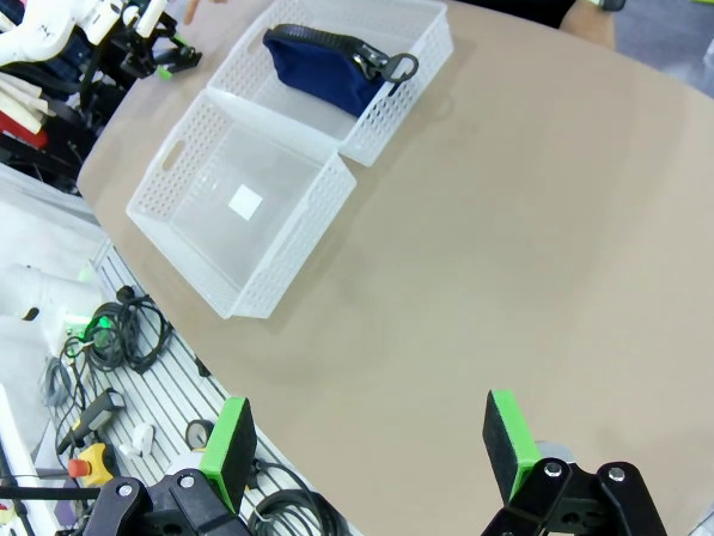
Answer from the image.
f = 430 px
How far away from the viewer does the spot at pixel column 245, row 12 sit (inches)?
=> Estimated at 28.7 in.
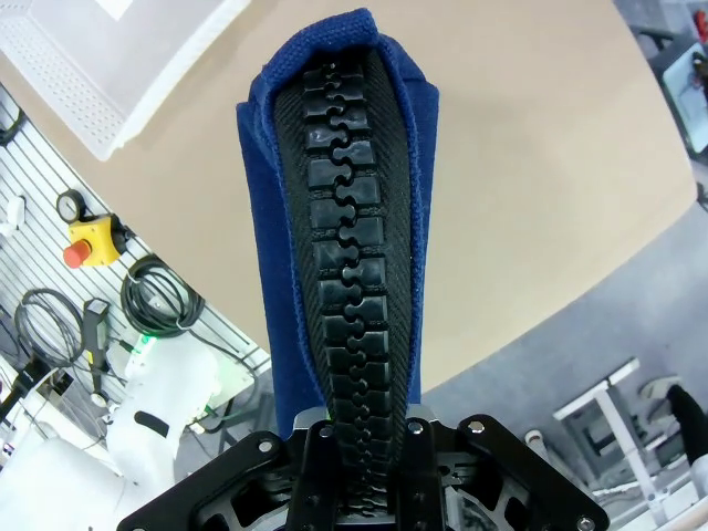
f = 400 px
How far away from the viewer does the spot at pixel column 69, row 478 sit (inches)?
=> Estimated at 14.9 in.
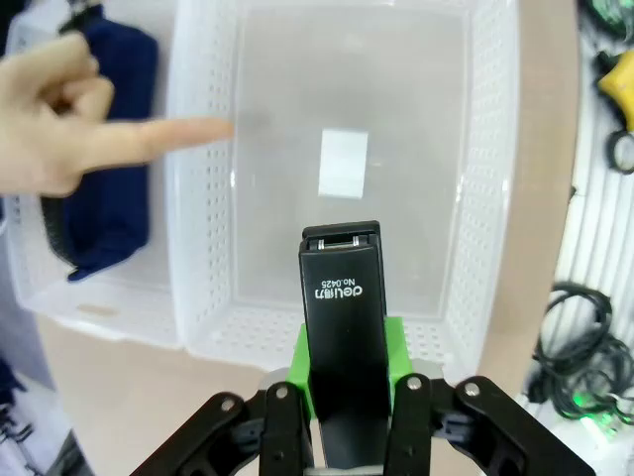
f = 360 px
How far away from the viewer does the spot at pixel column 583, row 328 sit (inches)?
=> Estimated at 16.3 in.
